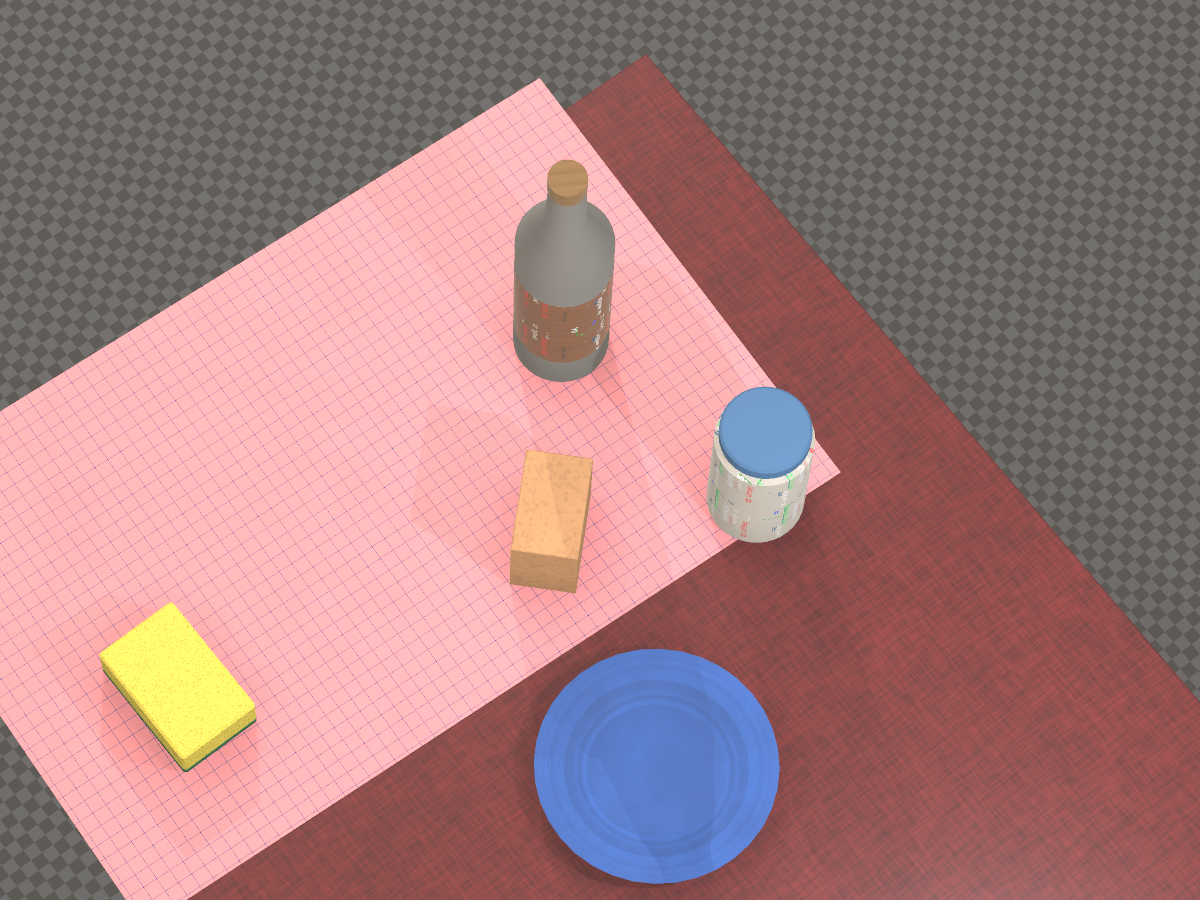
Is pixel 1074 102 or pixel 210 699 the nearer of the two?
pixel 210 699

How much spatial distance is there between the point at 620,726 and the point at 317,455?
0.324m

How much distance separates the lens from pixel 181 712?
3.498m

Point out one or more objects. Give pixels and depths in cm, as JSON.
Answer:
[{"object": "box", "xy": [550, 521], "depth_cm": 351.7}, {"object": "jar", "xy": [760, 464], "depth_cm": 346.2}]

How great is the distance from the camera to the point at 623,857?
3.490 m

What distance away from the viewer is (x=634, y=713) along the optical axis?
11.619 feet

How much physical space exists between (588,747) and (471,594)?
154mm

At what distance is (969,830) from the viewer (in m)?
3.518

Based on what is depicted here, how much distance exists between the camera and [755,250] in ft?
12.106

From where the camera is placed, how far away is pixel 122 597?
3569 millimetres

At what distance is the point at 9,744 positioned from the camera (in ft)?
13.720

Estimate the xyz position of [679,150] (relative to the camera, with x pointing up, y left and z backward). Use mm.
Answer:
(241, -64, -3720)

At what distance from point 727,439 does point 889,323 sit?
0.909 metres

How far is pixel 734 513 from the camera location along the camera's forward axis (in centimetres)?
354.7

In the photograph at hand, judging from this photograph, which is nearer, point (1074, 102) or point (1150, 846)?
point (1150, 846)

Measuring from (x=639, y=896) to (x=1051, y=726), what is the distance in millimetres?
345

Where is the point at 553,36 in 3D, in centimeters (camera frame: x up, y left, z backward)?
(39.8, 4.5, -445.5)

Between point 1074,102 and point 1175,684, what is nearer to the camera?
point 1175,684
